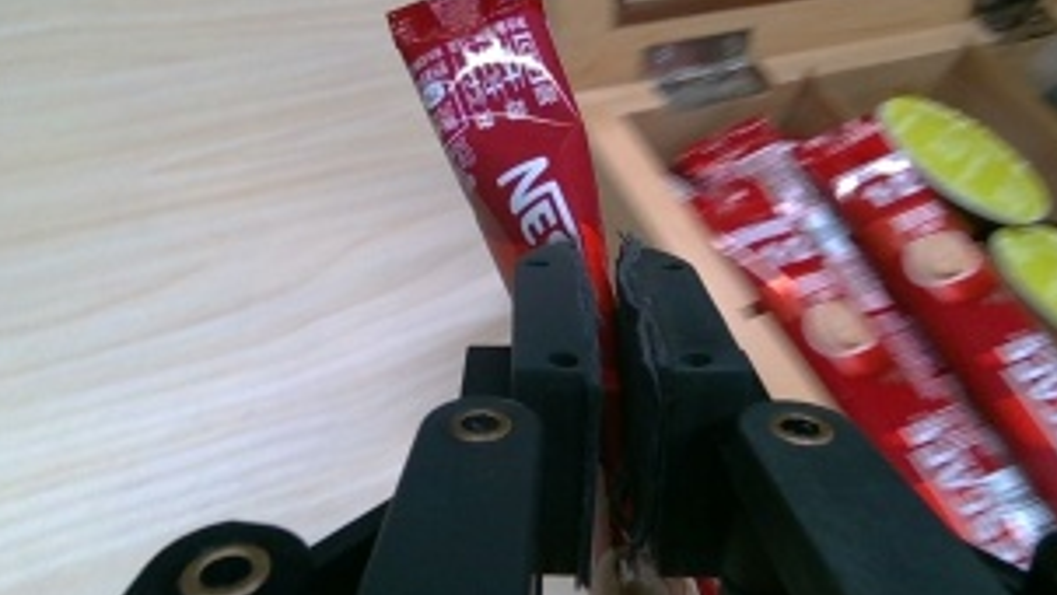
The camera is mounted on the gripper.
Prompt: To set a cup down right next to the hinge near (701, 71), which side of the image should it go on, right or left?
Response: Right.

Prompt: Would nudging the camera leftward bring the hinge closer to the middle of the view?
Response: No.

